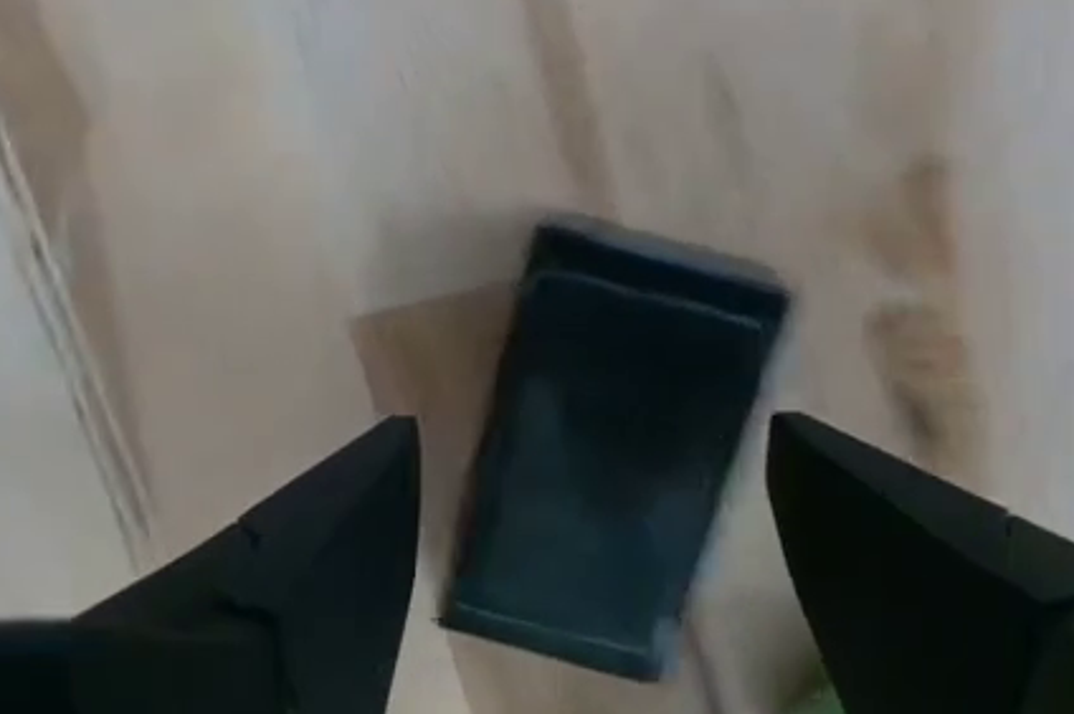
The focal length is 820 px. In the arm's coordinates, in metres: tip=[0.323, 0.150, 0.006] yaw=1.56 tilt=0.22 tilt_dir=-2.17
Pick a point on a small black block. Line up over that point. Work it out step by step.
Small black block: at (619, 451)
Going straight down, the gripper lands at: (612, 443)
Offset right in the image: about 0.001 m
Offset up in the image: about -0.001 m
Image right, in the arm's axes = (cos(yaw), sin(yaw)) = (cos(1.56), sin(1.56)) = (0.011, 1.000)
Image up, in the arm's axes = (-sin(yaw), cos(yaw)) = (-1.000, 0.011)
Move = offset right * image right + offset up * image up = 0.001 * (0.011, 1.000) + (-0.001) * (-1.000, 0.011) = (0.001, 0.001) m
Target = tip + move = (0.323, 0.150) + (0.001, 0.001) = (0.324, 0.151) m
Length of the move = sqrt(0.001^2 + 0.001^2) = 0.001 m
Already lined up (within 0.02 m)? 0.001 < 0.02, so yes
